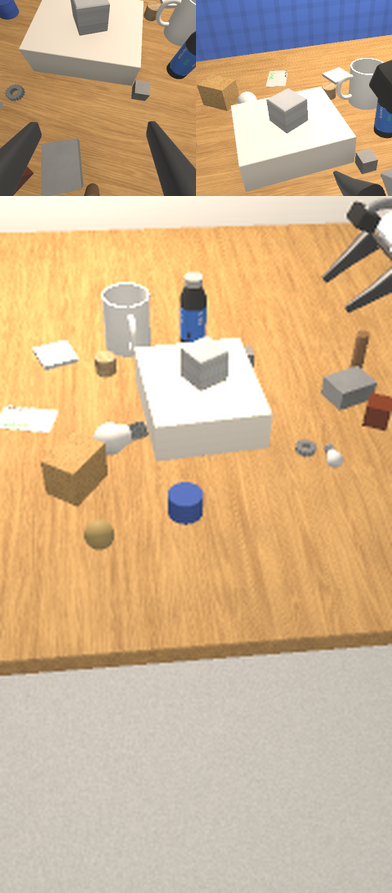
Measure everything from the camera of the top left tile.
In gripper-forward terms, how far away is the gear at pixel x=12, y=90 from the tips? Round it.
6 inches.
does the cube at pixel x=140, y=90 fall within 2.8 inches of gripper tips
Nope.
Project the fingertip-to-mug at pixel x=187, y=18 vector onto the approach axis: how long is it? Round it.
10 inches.
